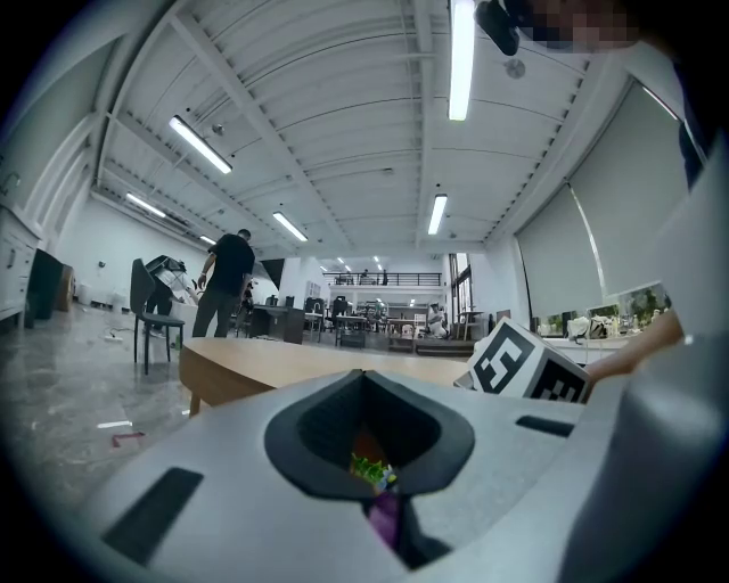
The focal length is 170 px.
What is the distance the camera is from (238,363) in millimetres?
320

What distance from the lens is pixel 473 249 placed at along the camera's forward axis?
409.7 centimetres

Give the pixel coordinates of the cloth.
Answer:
[385,518]

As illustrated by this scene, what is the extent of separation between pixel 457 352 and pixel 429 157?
3.64 m

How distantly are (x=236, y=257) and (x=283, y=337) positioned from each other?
135.6cm

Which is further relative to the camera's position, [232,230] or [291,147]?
[232,230]

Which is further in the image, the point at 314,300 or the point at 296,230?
the point at 314,300

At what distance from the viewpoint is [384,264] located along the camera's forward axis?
477.4cm

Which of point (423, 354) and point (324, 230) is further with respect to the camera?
point (324, 230)

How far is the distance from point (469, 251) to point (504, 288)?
1.37m

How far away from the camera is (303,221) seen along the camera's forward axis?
12.674ft

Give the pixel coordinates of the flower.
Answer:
(370, 467)

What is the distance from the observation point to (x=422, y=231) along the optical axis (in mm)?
3790

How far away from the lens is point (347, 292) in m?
4.75

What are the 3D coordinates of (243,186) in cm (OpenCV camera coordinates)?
(-228.7, -196.0, 260.2)

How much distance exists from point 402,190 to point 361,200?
2.657ft

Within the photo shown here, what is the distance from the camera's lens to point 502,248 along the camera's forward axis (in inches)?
128.80

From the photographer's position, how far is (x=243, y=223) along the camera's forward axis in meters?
3.87

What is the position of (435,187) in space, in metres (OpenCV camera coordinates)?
(1.245, -1.741, 2.572)
